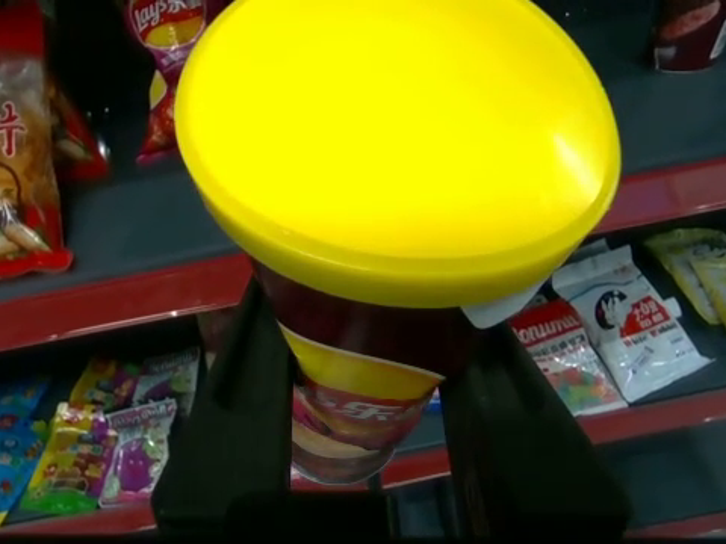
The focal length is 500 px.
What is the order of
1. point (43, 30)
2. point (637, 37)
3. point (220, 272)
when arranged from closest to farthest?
point (220, 272) → point (43, 30) → point (637, 37)

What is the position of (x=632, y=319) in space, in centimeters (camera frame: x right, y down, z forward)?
(38.8, 6.9, 73.1)

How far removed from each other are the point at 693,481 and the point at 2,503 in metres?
1.19

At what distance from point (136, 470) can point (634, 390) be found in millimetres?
695

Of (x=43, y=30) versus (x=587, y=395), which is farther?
(x=587, y=395)

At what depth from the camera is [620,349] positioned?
71.3cm

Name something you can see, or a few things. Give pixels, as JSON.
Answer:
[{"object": "carried can", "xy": [392, 166]}]

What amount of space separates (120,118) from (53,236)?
0.711ft

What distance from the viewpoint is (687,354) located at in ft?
2.36

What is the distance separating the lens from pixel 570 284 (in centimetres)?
76.5

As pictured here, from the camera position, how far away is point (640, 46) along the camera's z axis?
53.8cm

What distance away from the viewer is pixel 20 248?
0.35 m

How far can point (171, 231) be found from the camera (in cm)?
38.3

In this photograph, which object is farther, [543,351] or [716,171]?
[543,351]

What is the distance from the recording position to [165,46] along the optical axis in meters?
0.43

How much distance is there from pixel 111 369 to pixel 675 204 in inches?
31.31

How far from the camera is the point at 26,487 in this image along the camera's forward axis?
64.4 centimetres

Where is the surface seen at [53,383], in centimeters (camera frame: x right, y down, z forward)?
(-51.8, 18.6, 77.0)
